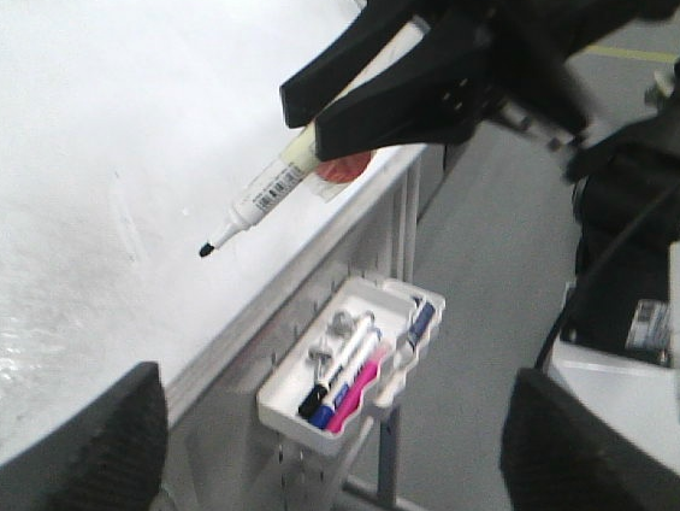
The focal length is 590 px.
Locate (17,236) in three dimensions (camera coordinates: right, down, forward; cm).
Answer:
(-17.1, -1.0, 31.7)

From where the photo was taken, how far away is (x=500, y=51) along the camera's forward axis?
239 millimetres

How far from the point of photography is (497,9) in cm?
23.5

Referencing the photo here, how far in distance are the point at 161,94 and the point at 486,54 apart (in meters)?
0.26

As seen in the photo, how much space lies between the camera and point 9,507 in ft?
0.21

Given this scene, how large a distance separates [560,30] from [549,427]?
208 millimetres

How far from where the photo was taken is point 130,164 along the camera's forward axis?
0.38 m

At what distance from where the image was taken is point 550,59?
0.765 ft

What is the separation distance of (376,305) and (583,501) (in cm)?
58.3

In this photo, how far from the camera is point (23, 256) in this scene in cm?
31.6

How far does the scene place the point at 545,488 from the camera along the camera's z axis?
3.85 inches

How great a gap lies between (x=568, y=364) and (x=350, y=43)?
0.38 m

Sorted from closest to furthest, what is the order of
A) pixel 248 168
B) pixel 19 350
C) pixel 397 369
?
pixel 19 350, pixel 248 168, pixel 397 369

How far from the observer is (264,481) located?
0.62 metres

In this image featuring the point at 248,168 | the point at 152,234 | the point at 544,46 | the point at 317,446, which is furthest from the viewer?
the point at 317,446

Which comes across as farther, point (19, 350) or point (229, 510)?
point (229, 510)

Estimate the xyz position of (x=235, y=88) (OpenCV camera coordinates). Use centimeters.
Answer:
(-8.4, -13.3, 47.1)

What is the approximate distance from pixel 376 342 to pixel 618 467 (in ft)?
1.76

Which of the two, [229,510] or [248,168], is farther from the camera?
[229,510]

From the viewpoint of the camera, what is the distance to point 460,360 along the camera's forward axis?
5.396ft

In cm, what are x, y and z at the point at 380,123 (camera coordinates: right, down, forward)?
(1.6, -5.3, 23.6)

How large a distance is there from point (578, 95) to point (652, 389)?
36.0 centimetres

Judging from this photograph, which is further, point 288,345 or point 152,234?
point 288,345
